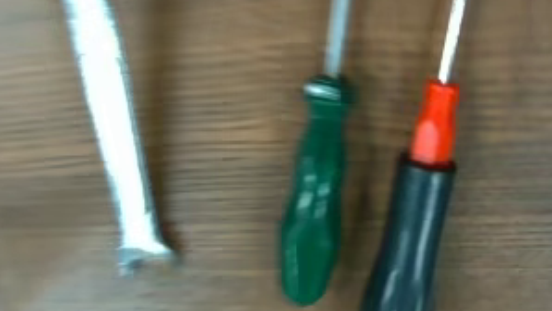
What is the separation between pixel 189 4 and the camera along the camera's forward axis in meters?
0.182

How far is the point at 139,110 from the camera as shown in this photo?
0.195 metres

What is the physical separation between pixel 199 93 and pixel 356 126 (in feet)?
0.166

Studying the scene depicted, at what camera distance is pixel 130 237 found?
7.99 inches

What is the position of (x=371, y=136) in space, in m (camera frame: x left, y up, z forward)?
(-0.030, 0.006, 0.187)

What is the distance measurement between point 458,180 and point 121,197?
10.9 centimetres

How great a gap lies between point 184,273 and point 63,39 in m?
0.088

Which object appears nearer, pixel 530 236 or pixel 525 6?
pixel 525 6

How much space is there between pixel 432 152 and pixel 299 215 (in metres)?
0.043

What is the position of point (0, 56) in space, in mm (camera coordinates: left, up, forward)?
(90, 33, 195)

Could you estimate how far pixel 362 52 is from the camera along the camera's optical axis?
7.09 inches

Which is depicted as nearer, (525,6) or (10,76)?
(525,6)

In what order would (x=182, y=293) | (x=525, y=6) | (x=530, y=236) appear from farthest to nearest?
(x=182, y=293), (x=530, y=236), (x=525, y=6)

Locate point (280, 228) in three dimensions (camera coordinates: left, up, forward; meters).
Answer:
(-0.001, -0.022, 0.186)

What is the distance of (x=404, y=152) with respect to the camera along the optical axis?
0.181 metres

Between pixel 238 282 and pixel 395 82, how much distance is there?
87mm

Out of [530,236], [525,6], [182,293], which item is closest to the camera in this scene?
[525,6]

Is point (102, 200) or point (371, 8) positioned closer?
point (371, 8)

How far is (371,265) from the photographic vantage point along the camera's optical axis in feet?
0.660

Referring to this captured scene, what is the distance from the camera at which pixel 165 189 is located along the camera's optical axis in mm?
203

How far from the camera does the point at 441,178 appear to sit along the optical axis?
0.172 metres

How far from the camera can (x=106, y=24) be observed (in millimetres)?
184

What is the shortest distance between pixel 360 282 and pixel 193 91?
0.276 ft
